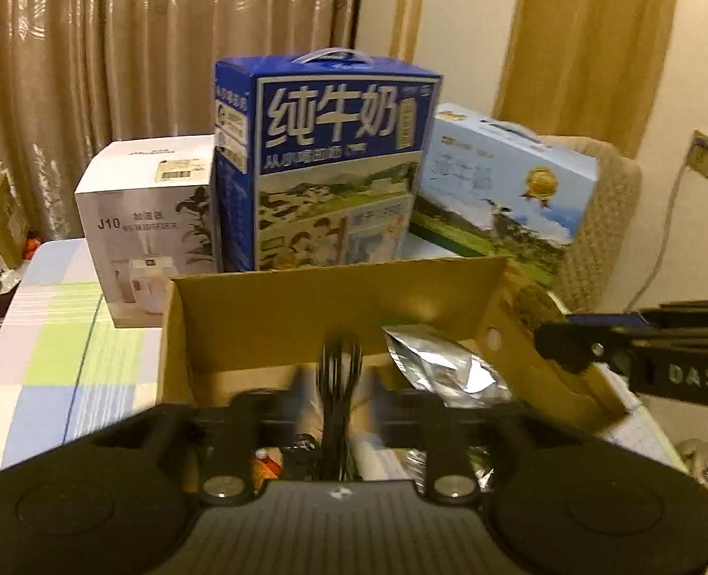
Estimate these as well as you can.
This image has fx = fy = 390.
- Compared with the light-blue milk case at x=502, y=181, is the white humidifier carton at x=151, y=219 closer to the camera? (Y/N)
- Y
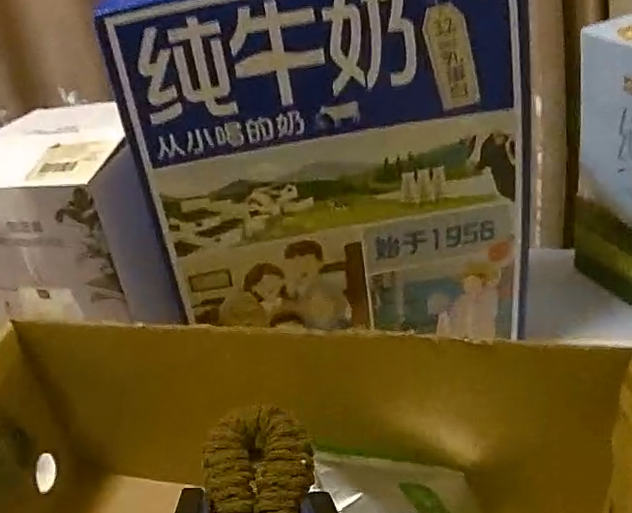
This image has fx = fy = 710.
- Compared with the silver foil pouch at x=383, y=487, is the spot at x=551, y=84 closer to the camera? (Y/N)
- N
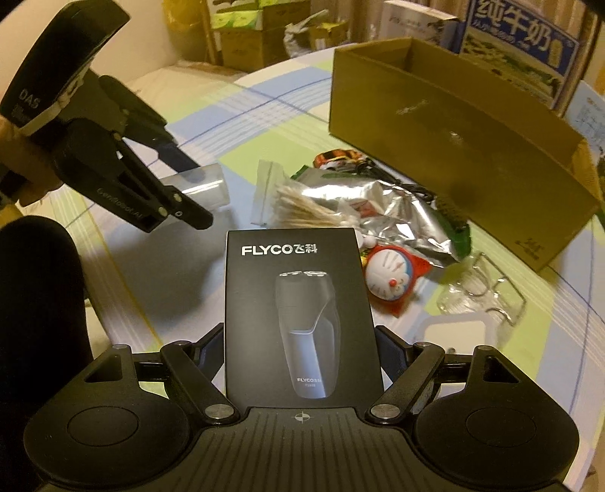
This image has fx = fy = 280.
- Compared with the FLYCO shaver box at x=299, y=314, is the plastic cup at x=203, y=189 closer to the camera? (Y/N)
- N
